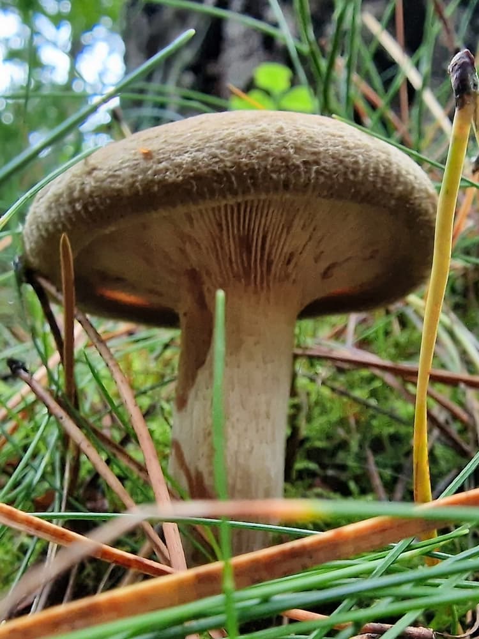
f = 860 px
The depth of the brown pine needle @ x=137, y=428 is 101 mm.
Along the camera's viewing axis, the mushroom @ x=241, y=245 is 109 mm out.
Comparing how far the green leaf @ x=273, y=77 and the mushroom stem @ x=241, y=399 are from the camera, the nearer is the mushroom stem.
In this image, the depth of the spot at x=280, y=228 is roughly 109 mm.
